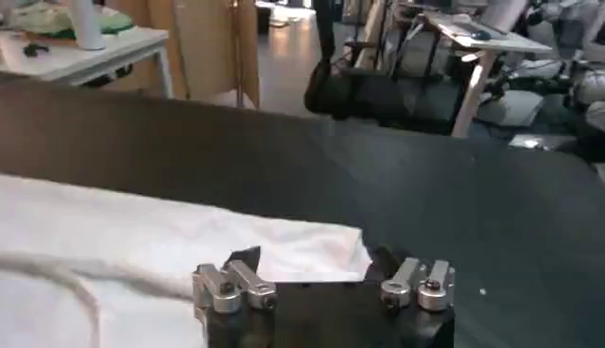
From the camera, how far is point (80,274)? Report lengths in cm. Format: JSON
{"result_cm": 29.6}

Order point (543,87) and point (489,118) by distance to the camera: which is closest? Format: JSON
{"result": "point (543,87)"}

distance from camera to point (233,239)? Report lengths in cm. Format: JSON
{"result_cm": 33.9}

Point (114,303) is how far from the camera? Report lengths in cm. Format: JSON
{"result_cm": 27.7}

